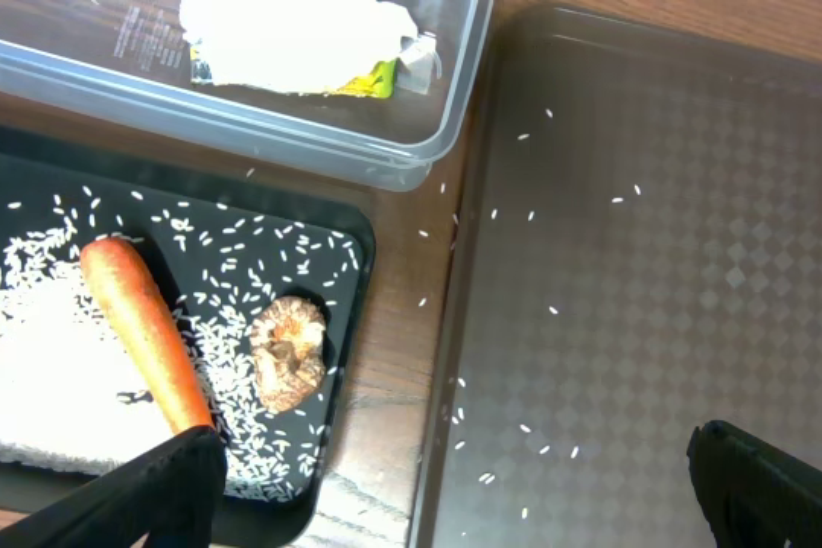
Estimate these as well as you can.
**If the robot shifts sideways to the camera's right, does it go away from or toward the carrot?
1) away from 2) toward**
1) away from

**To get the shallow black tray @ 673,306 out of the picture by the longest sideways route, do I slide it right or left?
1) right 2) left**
2) left

